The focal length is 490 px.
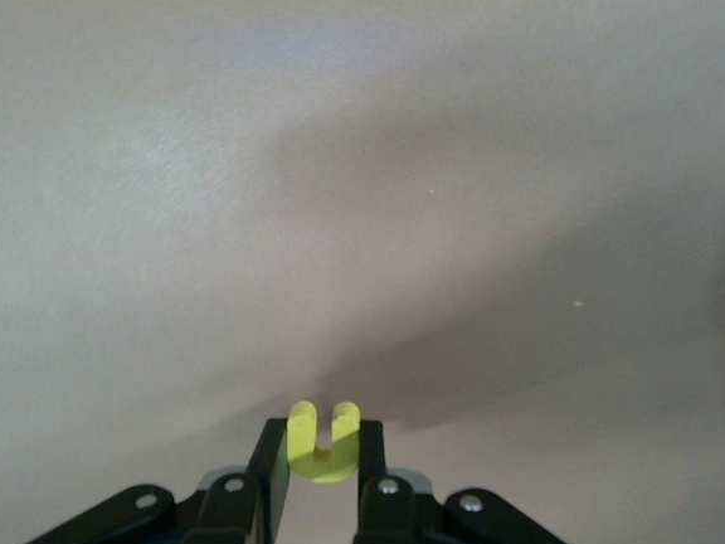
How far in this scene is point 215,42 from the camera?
0.153 meters

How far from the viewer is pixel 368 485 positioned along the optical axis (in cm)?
11.7

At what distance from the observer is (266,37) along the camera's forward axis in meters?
0.153

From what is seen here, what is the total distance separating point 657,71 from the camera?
0.502ft

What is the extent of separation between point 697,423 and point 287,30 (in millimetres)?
203

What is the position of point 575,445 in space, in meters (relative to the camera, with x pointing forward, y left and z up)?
(0.186, -0.082, -0.066)

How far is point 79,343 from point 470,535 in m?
0.152

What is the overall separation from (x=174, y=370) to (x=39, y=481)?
78 mm

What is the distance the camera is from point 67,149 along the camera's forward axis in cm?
16.2

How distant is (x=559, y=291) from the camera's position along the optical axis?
17.1 cm

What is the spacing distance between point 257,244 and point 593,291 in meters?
0.119

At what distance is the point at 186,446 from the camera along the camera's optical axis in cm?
18.9

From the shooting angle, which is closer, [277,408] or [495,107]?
[495,107]

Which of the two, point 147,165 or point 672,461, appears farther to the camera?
point 672,461

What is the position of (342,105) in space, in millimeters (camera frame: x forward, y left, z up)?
(157, 6, 54)

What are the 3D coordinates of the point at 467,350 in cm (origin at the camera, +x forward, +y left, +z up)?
(17.7, -3.8, -2.9)

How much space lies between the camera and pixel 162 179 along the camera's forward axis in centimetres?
16.4

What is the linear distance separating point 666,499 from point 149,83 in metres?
0.245

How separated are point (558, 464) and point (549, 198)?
10.3 centimetres

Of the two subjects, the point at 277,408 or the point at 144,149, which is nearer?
the point at 144,149

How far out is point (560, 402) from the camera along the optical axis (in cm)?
18.2
